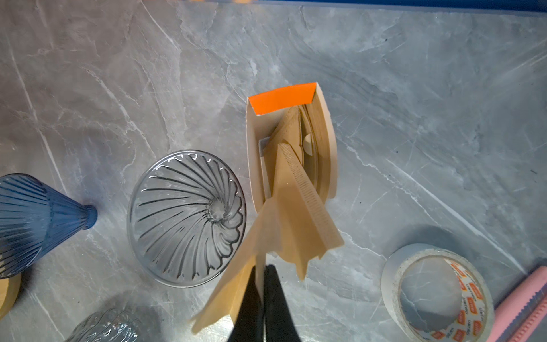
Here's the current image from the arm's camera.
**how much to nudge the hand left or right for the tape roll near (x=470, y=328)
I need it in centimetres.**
20.2 centimetres right

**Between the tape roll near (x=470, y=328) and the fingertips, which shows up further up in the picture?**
The fingertips

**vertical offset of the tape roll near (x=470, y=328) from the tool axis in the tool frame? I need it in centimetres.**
13.3 centimetres down

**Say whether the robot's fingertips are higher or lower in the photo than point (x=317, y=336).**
Higher

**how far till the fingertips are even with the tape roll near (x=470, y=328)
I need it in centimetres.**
Approx. 3.8 centimetres

